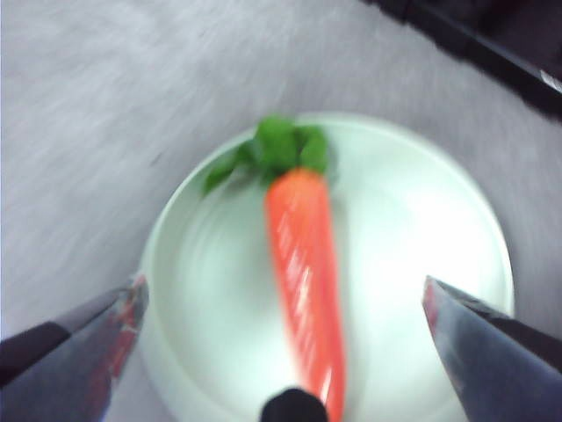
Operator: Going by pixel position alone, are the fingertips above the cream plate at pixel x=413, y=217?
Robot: no
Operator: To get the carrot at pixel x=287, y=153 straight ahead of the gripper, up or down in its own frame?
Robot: up
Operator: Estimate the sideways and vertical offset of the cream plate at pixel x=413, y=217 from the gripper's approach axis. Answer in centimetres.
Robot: 7.7 centimetres right, 2.0 centimetres down
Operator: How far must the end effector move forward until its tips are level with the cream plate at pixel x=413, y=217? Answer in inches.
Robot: approximately 4.3 inches
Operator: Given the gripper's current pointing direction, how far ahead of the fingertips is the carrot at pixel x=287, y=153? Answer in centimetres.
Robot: approximately 11.0 centimetres
